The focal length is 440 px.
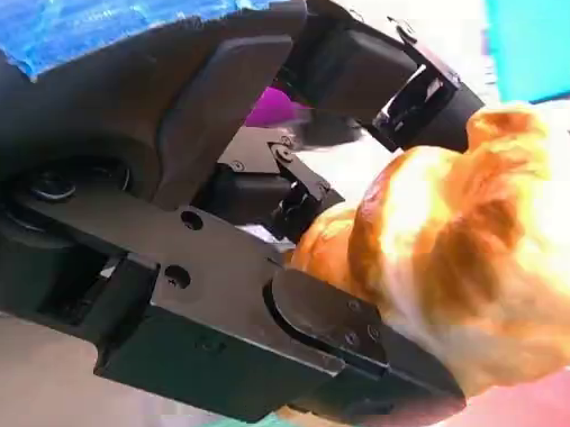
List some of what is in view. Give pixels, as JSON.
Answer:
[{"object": "bread roll", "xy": [485, 263]}]

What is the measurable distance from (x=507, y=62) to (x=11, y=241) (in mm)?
1052

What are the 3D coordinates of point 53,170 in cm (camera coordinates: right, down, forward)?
(-3.2, -0.6, 6.1)

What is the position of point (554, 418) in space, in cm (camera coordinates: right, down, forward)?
(18.4, 14.0, 29.8)

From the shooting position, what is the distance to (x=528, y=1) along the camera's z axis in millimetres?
900

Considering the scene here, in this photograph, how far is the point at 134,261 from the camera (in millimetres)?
62

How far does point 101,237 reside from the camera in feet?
0.20

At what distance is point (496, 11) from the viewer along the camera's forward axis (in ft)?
2.98

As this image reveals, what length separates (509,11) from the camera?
0.91 meters

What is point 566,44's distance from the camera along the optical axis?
0.91 metres

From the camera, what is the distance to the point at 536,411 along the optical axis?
0.993 ft

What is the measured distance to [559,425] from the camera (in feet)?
0.97
